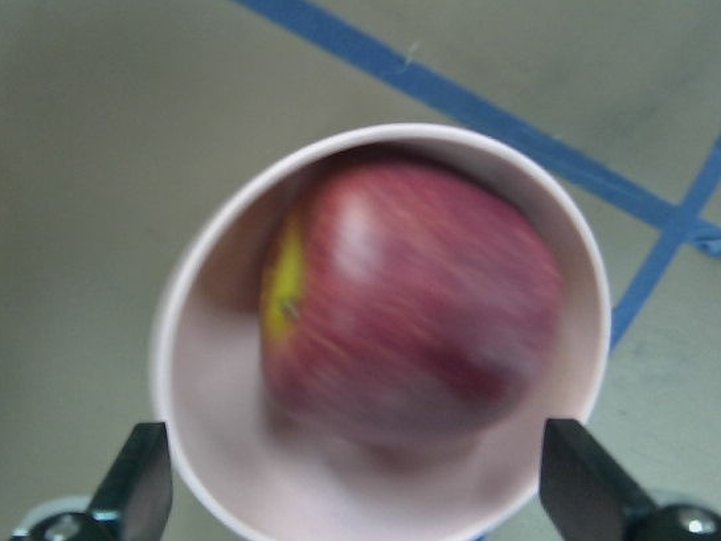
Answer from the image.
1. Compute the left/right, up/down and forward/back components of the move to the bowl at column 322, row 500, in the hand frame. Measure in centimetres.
The bowl at column 322, row 500 is 0.8 cm to the left, 2.8 cm down and 1.9 cm forward.
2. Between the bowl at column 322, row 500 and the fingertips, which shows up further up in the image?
The fingertips are further up in the image.
